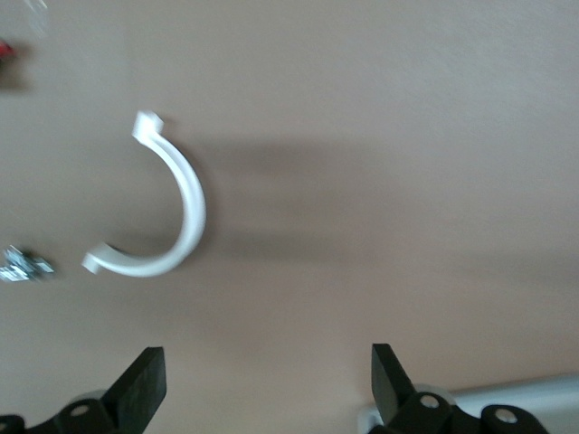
1. Not the pixel distance, the real one: how far is the surface at (445, 171) from the surface at (199, 27)?
Roughly 26.0 cm in a straight line.
2. Camera-wise, the surface at (308, 67) or the surface at (338, 417), which is closer?
The surface at (308, 67) is nearer.
3. Any idea how far the surface at (152, 77) is from the surface at (308, 67)?
Roughly 15.3 cm in a straight line.
4. Tell me if the surface at (452, 238) is beyond 18 cm from the camera.
Yes.
